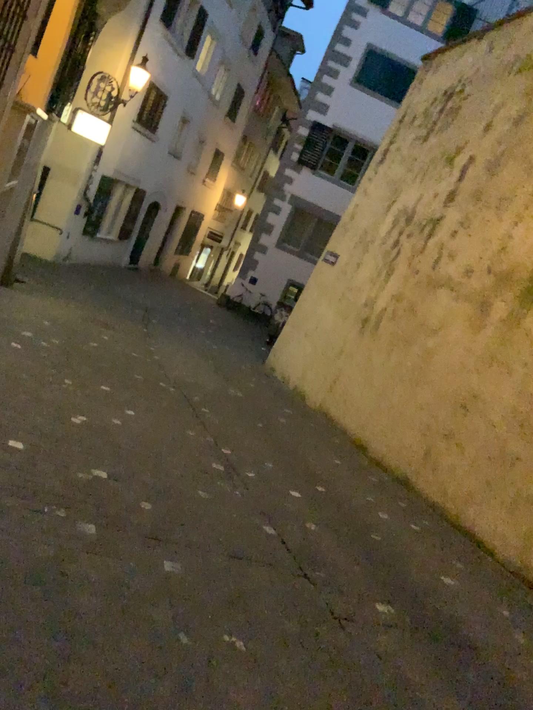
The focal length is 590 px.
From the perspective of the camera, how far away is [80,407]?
4.67 metres

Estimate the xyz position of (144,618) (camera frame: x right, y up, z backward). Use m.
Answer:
(-0.47, -1.06, -2.31)

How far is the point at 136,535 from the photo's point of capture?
118 inches

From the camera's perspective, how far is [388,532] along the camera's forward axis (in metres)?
4.84

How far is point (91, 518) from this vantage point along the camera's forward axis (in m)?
2.94

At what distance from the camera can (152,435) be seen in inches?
193

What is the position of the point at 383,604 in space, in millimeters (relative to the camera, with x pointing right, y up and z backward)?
(678, -1489, -3420)

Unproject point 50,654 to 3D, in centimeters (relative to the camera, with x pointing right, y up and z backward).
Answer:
(-69, -98, -189)

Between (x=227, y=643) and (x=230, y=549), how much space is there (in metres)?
0.97

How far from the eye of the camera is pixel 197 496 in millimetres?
3961

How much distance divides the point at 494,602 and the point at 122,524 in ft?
9.03

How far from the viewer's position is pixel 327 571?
3.61 m

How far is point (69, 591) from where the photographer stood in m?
2.26

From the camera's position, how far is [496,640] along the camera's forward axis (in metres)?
3.49
